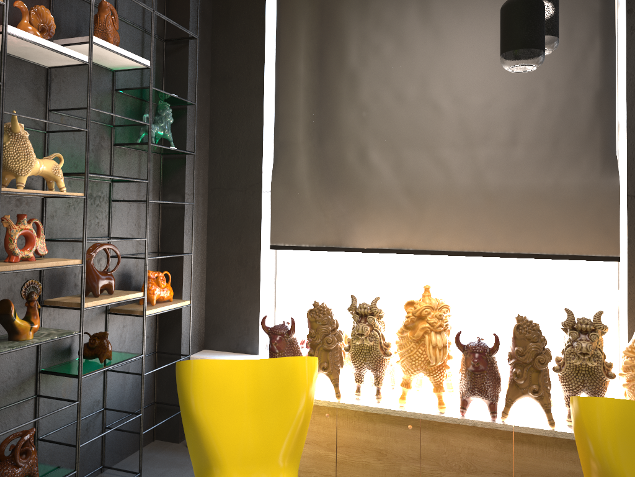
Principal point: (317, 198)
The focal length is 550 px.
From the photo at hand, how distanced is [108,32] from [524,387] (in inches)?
110

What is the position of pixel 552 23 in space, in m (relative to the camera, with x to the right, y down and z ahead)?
(0.80, -0.60, 1.87)

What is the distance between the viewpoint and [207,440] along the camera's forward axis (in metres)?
2.33

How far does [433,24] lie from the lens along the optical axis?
11.6 feet

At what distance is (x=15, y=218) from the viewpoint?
8.76 feet

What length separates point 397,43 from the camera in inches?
142

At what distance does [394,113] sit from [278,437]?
2.10m

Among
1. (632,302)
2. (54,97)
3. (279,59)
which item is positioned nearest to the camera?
(54,97)

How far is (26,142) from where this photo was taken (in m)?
2.46

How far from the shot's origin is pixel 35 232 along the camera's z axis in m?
2.78

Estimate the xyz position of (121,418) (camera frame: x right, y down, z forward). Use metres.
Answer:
(-1.21, 1.36, 3.39)

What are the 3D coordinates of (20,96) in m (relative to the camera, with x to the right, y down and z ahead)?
(-1.46, -0.50, 2.69)

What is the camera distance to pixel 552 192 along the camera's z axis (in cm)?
324

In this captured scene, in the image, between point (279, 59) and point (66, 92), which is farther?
point (279, 59)

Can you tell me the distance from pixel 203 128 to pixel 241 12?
2.92ft

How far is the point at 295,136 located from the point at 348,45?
708 mm

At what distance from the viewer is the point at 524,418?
2.76m

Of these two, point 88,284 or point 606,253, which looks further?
point 606,253

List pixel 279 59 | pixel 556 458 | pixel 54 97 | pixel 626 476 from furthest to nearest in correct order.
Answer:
pixel 279 59 → pixel 54 97 → pixel 556 458 → pixel 626 476

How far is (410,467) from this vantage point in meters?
2.86

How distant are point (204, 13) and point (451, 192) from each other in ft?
7.14

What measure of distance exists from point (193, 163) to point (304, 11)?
1.32m
